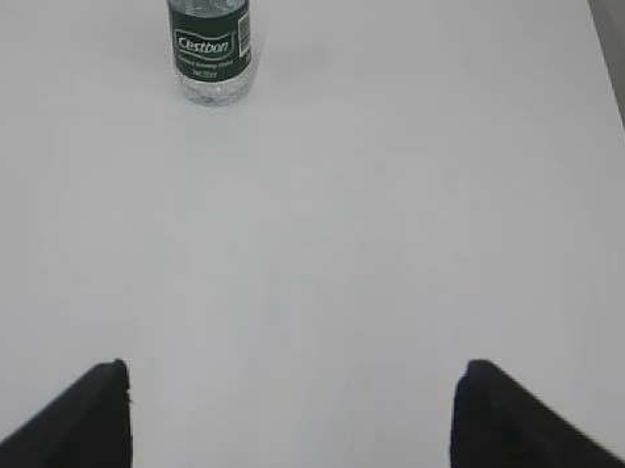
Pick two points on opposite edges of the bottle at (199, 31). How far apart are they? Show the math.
True size ≈ 5.7 cm
Edges: (170, 34), (251, 27)
Apparent size = √((251 - 170)² + (34 - 27)²) = 81 px
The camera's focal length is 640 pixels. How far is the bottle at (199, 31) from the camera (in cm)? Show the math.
Distance from the camera = focal length × true size / apparent size = 640 × 5.7 / 81 = 45.0 cm
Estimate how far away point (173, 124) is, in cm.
48.2
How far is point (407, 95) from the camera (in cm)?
50.9
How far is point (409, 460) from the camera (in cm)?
33.9
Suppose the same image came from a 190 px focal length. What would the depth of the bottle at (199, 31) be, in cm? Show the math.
Distance from the camera = focal length × true size / apparent size = 190 × 5.7 / 81 = 13.4 cm
